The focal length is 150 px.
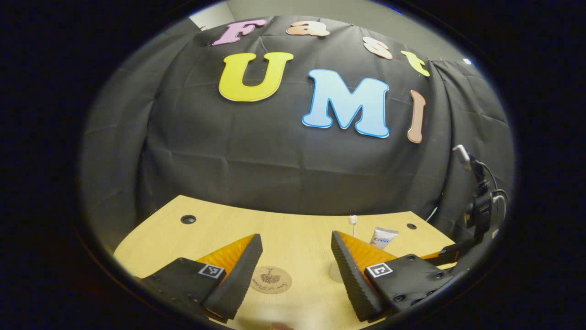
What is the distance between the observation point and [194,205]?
49.2cm

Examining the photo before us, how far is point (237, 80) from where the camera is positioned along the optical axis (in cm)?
55.1

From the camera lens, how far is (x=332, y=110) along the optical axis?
2.001 ft

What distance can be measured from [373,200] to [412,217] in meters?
0.265

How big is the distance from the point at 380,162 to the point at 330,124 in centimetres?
32.7

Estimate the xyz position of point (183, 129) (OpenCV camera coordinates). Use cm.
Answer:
(-56.1, -23.2, 56.3)

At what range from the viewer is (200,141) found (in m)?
0.590

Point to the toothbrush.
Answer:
(353, 223)

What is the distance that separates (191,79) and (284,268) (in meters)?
1.009

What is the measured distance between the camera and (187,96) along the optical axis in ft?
1.714

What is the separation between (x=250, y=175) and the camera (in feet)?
2.108

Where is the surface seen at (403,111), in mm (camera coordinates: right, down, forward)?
(601, -362, 578)

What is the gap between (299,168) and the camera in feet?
2.121

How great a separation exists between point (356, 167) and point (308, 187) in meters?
0.248

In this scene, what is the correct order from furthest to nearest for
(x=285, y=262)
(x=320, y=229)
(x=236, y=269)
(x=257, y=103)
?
1. (x=257, y=103)
2. (x=320, y=229)
3. (x=285, y=262)
4. (x=236, y=269)

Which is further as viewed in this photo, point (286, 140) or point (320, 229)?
point (286, 140)

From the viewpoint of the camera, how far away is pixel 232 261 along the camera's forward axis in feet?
0.269

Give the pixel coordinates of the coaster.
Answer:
[270, 280]

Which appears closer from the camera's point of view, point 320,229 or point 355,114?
point 320,229
